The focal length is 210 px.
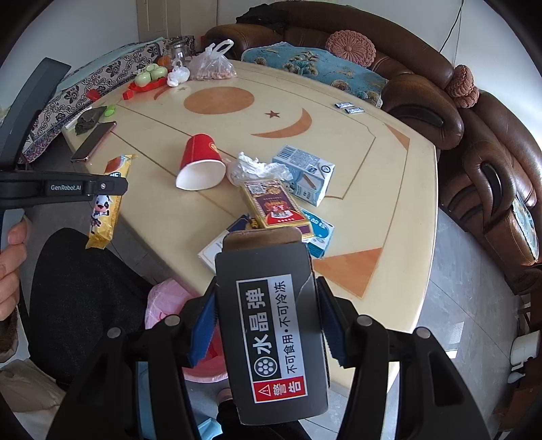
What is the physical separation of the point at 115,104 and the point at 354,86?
112.2 centimetres

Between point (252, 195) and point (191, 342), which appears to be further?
point (252, 195)

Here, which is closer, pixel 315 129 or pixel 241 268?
pixel 241 268

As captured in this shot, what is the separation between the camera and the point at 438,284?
767mm

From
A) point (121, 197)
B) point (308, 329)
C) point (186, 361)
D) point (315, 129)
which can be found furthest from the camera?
point (315, 129)

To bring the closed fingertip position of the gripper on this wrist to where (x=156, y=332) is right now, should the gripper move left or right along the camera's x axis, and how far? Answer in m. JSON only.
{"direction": "left", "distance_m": 0.044}

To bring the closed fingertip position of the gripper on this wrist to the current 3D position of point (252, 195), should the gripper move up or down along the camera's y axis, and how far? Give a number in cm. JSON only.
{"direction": "up", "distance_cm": 7.8}

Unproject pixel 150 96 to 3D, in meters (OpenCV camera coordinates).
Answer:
(-0.408, -0.457, 0.525)

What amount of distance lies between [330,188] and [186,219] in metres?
0.25

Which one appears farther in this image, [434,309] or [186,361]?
[434,309]

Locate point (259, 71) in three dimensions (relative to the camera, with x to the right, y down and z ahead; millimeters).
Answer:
(-33, -621, 653)

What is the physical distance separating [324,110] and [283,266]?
561 mm

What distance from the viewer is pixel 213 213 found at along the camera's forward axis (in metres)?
0.31

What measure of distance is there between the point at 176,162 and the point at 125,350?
373 mm

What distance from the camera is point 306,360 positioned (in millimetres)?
87

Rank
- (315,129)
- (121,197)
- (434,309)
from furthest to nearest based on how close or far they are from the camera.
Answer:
1. (434,309)
2. (315,129)
3. (121,197)

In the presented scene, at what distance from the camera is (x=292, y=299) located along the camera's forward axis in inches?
3.81

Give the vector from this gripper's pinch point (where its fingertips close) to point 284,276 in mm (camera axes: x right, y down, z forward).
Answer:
(7, -13, -29)

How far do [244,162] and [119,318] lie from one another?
40.5 centimetres

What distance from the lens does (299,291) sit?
0.322 ft

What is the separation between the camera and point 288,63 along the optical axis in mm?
960

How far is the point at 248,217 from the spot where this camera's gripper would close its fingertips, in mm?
164

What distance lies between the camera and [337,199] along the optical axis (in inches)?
13.59

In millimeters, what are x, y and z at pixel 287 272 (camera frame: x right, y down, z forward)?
(9, 21, 101)

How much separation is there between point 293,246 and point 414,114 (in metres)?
1.15

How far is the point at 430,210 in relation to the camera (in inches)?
14.29

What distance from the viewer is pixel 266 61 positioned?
3.299 feet
